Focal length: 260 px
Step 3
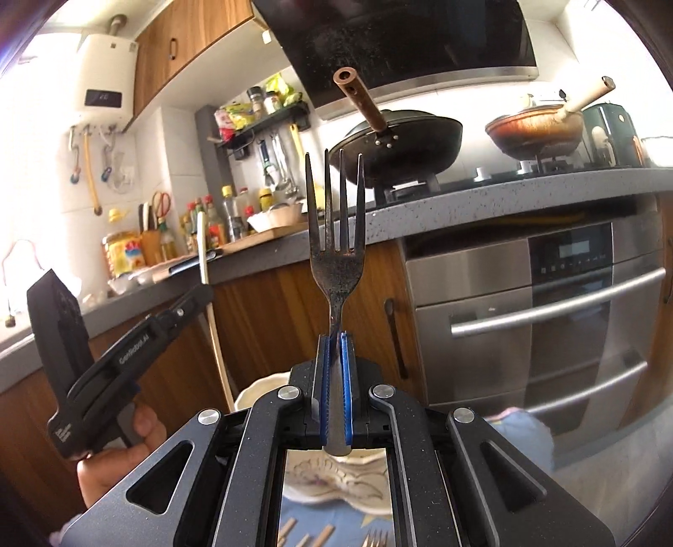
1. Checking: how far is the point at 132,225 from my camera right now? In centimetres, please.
Depth: 76.8cm.
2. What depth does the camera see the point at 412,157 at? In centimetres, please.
48.6cm, roughly.
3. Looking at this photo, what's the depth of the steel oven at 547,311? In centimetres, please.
Approximately 28.6cm.
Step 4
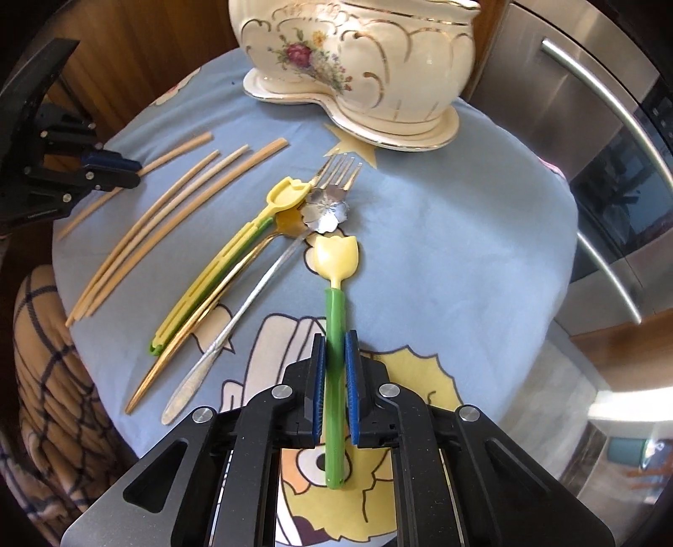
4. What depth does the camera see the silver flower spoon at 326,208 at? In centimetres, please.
Roughly 14.1cm from the viewpoint.
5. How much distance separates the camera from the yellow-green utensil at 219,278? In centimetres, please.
13.3cm, roughly.
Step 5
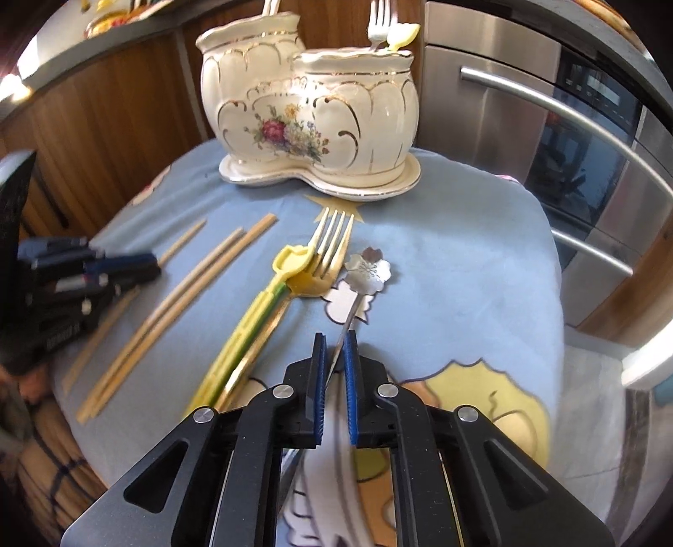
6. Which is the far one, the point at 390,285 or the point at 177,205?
Probably the point at 177,205.
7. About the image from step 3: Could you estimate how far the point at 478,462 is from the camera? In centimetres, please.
It's 4.6cm away.
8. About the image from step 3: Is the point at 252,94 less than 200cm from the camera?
Yep
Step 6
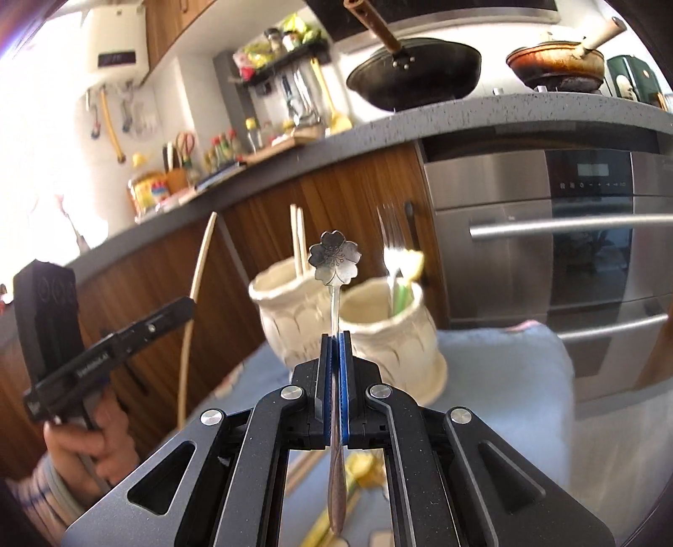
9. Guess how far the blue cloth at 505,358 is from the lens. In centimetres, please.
About 23.6cm from the camera.
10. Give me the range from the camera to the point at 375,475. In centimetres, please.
Somewhere near 17.6cm.
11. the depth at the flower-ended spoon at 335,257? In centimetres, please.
Somewhere near 13.2cm.
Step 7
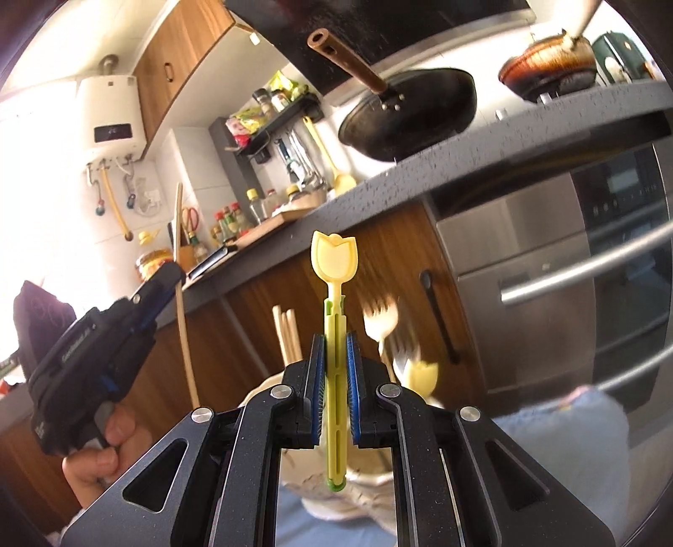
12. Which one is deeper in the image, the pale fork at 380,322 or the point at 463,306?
My answer is the point at 463,306.
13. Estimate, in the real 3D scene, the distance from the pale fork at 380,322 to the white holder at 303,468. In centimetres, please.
They're about 12.5cm apart.
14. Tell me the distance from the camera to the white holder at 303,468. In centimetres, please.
About 15.0cm from the camera.
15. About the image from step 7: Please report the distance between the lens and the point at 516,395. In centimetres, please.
Looks like 32.2cm.
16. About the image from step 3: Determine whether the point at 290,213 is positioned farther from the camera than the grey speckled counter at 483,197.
Yep
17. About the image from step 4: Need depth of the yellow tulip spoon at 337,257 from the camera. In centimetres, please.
13.6cm from the camera.
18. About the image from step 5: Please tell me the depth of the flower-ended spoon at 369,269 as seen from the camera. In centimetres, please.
15.8cm.
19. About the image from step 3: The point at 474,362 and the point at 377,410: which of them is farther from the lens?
The point at 474,362 is further away.
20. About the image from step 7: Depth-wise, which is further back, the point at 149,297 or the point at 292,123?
The point at 292,123.
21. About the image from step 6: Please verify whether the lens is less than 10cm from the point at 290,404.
Yep
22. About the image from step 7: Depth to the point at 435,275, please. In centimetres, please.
Its depth is about 32.9cm.
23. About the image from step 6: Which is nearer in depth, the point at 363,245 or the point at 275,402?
The point at 275,402 is the nearer one.
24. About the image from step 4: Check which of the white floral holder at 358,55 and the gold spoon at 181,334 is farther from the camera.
My answer is the gold spoon.
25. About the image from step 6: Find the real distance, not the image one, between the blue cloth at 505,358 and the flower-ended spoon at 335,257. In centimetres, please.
About 23.7cm apart.
